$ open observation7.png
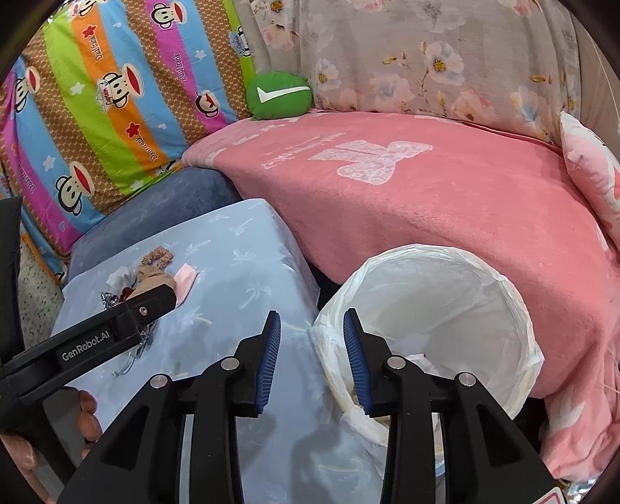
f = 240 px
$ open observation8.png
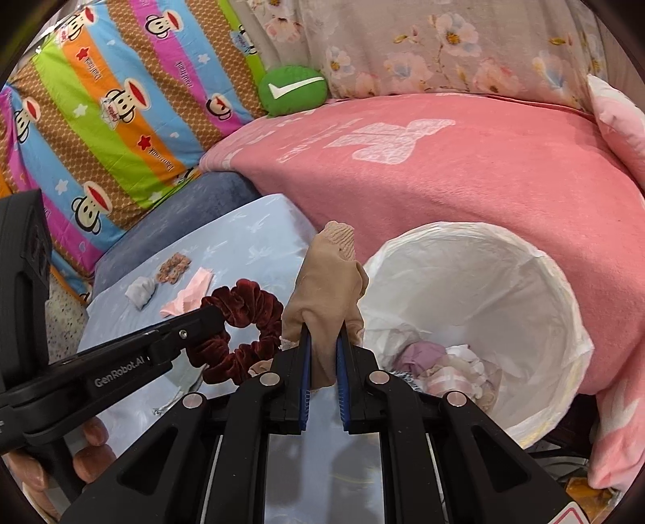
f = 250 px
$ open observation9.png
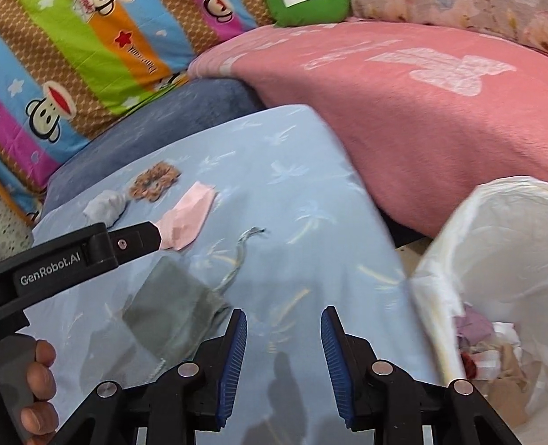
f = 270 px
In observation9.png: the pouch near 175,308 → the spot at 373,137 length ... 0.36 m
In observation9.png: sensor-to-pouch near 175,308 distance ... 0.21 m
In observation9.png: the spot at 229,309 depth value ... 0.20 m
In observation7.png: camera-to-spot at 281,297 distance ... 0.30 m
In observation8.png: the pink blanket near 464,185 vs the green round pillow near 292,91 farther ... the green round pillow
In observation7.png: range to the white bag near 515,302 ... 0.20 m
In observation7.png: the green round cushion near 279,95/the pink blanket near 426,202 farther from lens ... the green round cushion
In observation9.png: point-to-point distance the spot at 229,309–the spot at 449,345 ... 0.15 m
